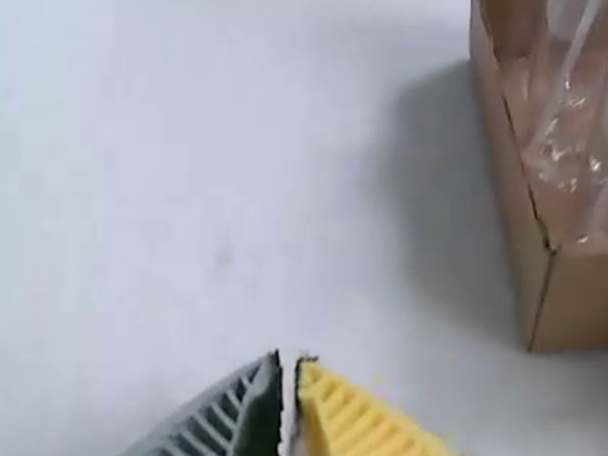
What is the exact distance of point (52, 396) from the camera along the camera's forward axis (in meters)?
0.212

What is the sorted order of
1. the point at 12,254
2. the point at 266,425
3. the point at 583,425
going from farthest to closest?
the point at 12,254, the point at 583,425, the point at 266,425

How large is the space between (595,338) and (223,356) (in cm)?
11.2

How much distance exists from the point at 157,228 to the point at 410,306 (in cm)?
9.9

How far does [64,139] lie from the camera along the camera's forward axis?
287 mm

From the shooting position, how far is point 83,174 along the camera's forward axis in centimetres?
27.2

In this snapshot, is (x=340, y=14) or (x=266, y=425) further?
(x=340, y=14)

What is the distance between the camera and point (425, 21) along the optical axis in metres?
0.298

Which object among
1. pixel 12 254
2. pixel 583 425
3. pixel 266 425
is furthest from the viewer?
pixel 12 254

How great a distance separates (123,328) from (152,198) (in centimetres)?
5.7

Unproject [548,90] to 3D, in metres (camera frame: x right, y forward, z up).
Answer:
(0.093, 0.253, 0.052)

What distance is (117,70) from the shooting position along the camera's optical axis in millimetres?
312

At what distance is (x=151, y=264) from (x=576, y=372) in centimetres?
14.4

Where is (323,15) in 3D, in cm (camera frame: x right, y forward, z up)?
(0.9, 31.3, 9.9)

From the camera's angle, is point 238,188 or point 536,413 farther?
point 238,188

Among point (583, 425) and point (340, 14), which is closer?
point (583, 425)

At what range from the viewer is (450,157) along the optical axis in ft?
0.806

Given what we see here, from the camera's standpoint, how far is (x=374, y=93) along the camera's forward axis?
27.4 centimetres

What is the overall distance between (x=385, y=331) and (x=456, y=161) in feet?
0.247

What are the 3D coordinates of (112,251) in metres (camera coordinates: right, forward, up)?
(-0.069, 0.245, -0.009)

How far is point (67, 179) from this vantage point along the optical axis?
27.3cm

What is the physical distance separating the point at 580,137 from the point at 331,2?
0.140m

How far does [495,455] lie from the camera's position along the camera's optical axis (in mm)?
177
